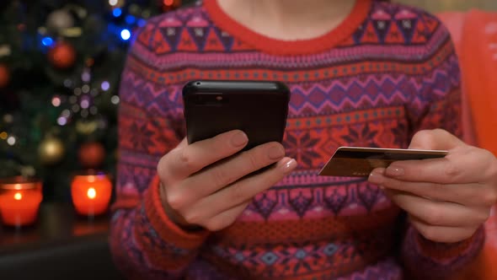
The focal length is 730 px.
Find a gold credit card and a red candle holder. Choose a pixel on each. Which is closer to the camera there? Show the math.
Gold credit card: at (371, 160), depth ≈ 50.0 cm
Red candle holder: at (91, 192), depth ≈ 110.5 cm
Depths: 50.0 < 110.5
Closer to the camera: gold credit card
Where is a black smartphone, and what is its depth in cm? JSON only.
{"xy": [236, 110], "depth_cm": 46.9}
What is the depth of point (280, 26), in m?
0.66
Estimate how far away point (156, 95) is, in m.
0.64
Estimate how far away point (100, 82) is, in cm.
126.9
